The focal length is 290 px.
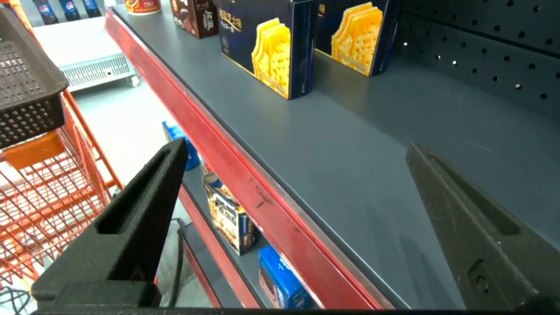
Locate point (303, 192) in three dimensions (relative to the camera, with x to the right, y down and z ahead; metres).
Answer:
(0.021, 0.030, 0.248)

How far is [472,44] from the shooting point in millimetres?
364

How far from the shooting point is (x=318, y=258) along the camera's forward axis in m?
0.214

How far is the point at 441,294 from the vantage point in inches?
7.33

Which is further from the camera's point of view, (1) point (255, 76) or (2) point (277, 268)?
(2) point (277, 268)

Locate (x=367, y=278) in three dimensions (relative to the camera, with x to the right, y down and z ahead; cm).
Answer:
(6.2, 8.4, 19.7)

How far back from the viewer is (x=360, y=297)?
19.1 cm

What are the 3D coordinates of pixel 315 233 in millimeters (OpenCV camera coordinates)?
(28, 58, 218)

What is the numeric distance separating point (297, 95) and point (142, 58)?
0.282 meters

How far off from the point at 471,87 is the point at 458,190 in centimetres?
36.4

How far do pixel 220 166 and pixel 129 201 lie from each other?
0.218 meters

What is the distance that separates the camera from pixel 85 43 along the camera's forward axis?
167.7cm

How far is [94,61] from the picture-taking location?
167.4 centimetres

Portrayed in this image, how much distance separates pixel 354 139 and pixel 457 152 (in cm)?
10.2

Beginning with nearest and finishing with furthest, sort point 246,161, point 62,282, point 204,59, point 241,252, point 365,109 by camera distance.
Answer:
point 62,282 < point 246,161 < point 365,109 < point 204,59 < point 241,252

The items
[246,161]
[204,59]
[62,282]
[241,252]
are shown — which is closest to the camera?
[62,282]

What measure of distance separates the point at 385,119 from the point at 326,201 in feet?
0.461

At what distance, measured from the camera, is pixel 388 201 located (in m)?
0.241

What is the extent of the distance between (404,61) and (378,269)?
0.342m

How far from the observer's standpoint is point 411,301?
0.184 metres

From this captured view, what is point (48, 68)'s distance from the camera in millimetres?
517

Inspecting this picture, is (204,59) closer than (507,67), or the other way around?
(507,67)
